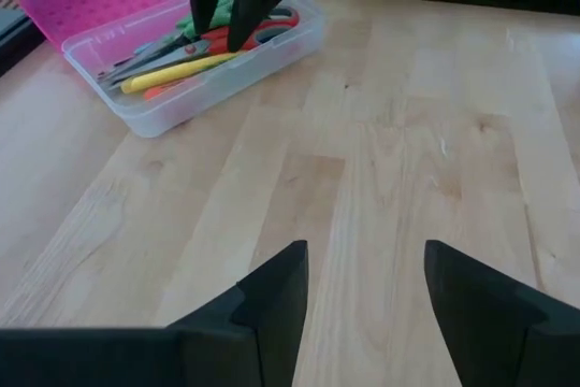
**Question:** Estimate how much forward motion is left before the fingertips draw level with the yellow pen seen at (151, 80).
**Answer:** ~24.0 centimeters

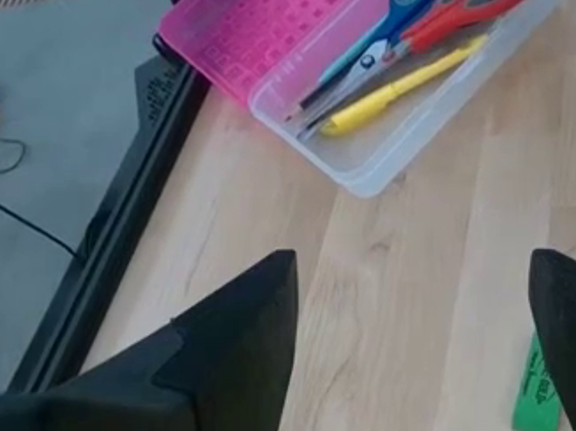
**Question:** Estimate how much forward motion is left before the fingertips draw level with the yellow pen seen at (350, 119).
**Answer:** ~29.9 centimeters

